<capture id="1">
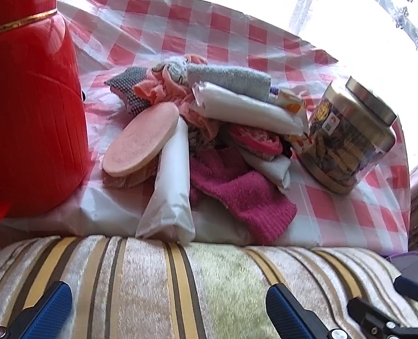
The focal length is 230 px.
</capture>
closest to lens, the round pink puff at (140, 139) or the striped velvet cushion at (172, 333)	the striped velvet cushion
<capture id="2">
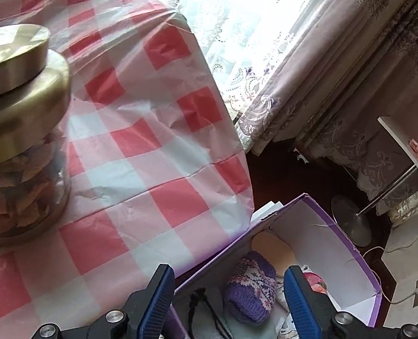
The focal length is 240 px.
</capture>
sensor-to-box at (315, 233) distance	0.397m
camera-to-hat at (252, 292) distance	0.285m
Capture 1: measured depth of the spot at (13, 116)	0.109m
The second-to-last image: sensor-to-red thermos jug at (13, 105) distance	0.105m
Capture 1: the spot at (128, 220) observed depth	0.201m
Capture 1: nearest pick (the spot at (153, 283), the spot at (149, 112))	the spot at (153, 283)
